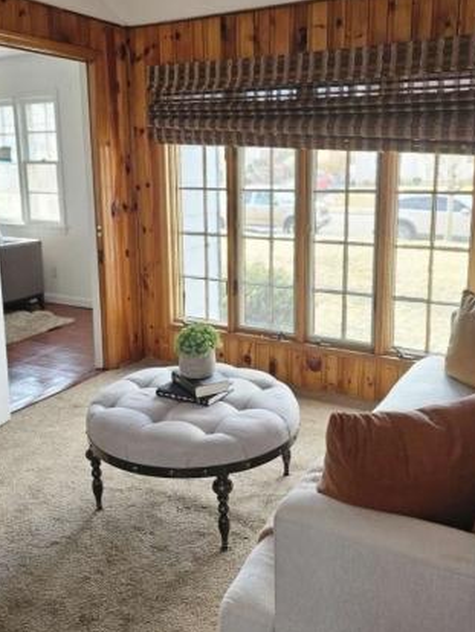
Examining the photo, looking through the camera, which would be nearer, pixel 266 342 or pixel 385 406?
pixel 385 406

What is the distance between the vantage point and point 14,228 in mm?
6454

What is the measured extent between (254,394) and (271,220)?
1553 millimetres

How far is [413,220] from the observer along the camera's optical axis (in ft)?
11.0

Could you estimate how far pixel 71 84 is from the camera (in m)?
5.66

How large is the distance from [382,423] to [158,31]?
3.31 metres

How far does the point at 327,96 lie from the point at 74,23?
161cm

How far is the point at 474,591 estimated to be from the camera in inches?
47.0

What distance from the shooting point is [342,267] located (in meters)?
3.65

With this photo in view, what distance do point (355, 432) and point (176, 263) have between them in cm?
303

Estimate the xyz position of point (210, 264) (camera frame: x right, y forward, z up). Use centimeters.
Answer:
(-19, 413, 35)

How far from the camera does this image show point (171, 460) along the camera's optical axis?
214 centimetres

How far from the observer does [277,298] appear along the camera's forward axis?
3.91 metres

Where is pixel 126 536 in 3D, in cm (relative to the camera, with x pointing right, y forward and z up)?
(-43, 242, -85)

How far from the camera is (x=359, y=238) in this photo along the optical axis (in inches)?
139

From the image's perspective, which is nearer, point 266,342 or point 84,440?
point 84,440

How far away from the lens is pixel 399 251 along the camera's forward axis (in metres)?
3.44

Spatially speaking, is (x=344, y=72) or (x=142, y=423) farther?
(x=344, y=72)

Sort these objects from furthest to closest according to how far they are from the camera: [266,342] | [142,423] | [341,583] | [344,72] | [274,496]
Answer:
[266,342] → [344,72] → [274,496] → [142,423] → [341,583]

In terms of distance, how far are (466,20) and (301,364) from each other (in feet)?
6.89

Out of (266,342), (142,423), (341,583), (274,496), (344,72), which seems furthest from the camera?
(266,342)

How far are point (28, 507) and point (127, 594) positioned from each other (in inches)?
29.5

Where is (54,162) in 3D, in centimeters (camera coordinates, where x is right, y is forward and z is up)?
(-181, 597, 152)
